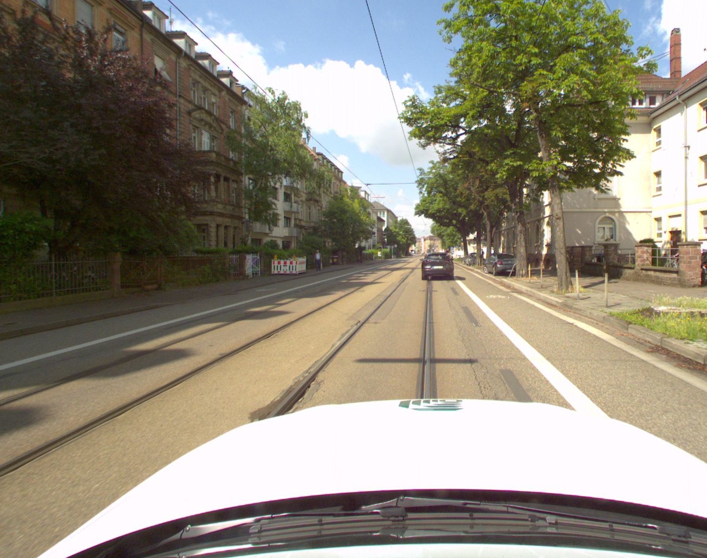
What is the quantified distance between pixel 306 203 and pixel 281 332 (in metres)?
49.0

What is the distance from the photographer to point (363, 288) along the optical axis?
57.2 feet

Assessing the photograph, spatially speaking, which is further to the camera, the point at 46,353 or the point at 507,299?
the point at 507,299

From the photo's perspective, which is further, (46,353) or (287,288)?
(287,288)

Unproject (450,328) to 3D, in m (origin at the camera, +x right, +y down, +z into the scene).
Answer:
(2.01, 1.00, 7.76)

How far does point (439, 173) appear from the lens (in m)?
33.5

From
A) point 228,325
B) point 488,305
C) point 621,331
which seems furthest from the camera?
point 488,305

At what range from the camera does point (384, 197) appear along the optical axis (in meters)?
50.6

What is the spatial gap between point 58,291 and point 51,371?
11.4 meters

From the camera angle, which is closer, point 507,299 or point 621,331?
point 621,331

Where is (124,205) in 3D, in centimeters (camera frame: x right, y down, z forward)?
(-691, -232, 1356)

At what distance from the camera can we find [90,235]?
1455cm

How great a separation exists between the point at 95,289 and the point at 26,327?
564 centimetres

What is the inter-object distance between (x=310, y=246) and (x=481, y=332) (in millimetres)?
33396

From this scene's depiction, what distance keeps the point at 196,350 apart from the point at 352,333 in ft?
8.55

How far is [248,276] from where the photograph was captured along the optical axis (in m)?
25.0

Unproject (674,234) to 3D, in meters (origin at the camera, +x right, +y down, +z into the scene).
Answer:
(19.52, -2.60, 20.55)

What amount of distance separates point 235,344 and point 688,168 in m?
25.1

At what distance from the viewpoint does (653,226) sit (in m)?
22.6

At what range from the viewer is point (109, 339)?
8.34 metres

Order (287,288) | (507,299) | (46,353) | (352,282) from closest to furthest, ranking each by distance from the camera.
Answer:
1. (46,353)
2. (507,299)
3. (287,288)
4. (352,282)

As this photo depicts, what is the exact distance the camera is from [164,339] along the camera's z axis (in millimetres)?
8094

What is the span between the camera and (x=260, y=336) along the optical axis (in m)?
7.96
